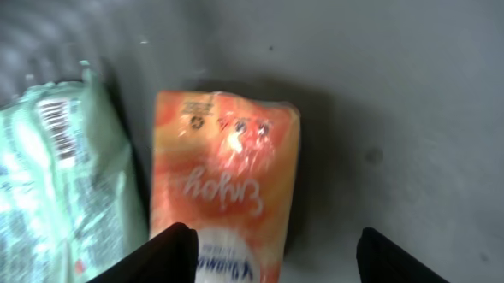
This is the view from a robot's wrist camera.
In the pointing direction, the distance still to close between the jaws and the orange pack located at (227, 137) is 1.8 centimeters.
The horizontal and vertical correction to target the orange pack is 1.6 centimeters left and 3.1 centimeters up.
